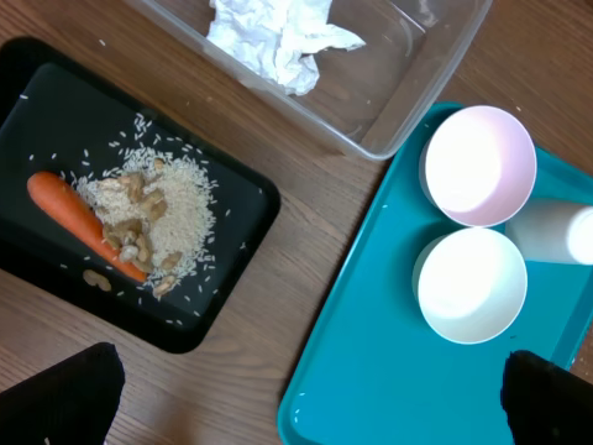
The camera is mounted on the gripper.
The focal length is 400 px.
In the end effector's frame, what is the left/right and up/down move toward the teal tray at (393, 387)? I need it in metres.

right: 0.088, down: 0.292

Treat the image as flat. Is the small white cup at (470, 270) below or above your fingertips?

above

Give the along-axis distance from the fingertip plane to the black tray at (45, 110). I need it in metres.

0.307

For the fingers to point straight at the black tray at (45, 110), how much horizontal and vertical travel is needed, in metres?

left: 0.252, up: 0.004

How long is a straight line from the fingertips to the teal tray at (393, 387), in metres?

0.397

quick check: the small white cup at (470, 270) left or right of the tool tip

right

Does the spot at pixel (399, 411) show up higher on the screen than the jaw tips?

no

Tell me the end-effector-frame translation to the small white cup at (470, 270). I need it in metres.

right: 0.170, down: 0.167, forward: 0.303

